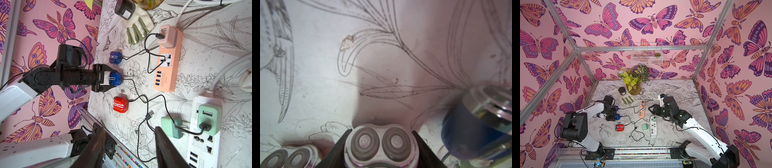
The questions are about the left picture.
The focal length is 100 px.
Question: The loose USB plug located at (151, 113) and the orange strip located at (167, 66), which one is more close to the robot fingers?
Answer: the orange strip

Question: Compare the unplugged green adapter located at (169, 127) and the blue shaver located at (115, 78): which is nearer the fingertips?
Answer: the unplugged green adapter

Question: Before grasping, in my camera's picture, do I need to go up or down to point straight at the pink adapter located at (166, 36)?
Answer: up

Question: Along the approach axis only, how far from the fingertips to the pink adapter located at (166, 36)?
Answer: 18.2 cm

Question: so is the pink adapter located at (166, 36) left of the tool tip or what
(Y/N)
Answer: N

